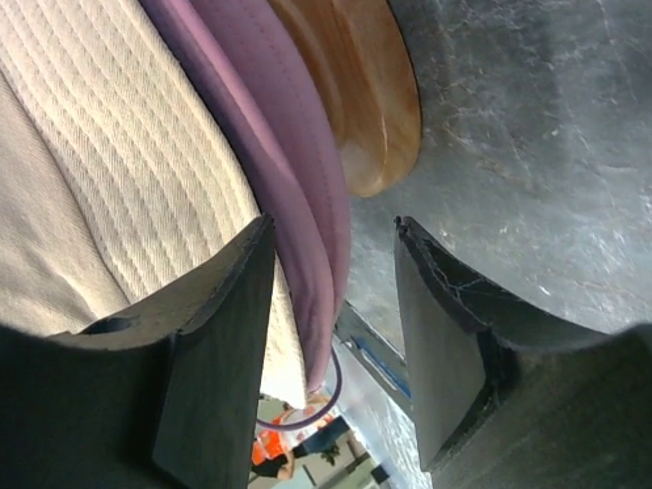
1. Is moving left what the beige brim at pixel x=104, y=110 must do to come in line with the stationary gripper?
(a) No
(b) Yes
a
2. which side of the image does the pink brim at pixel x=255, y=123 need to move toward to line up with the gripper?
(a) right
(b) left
a
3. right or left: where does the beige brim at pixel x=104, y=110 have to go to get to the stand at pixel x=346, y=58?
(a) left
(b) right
b
